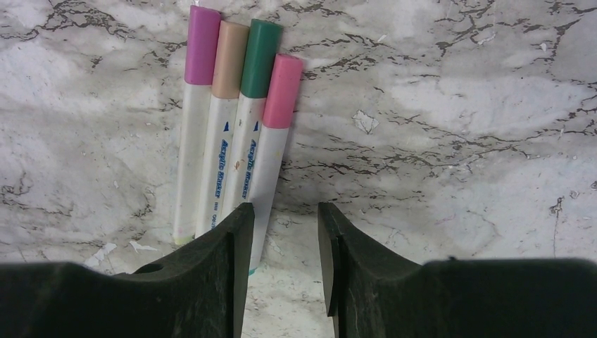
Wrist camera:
Check whether the spot at pixel (222, 89) lies at a greater depth than the spot at pixel (126, 223). Reply YES or NO.
=> NO
Check whether the spot at pixel (108, 140) lies at a greater depth than the spot at pixel (546, 100). Reply YES or NO.
=> YES
So how far is the spot at pixel (222, 89) from the spot at pixel (546, 100)?
=> 0.134 metres
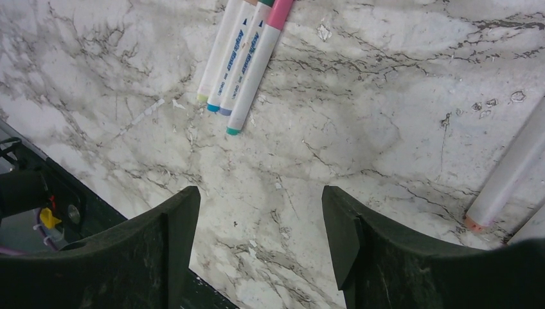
Check whether the spot at pixel (232, 270) lies at a greater depth than the spot at pixel (271, 143). Reply YES or NO.
=> YES
Check whether the spot at pixel (359, 259) lies at a greater depth than the spot at pixel (200, 117). Reply YES or NO.
=> NO
So how far is the spot at pixel (271, 143) from the spot at pixel (64, 22)?
=> 0.316 metres
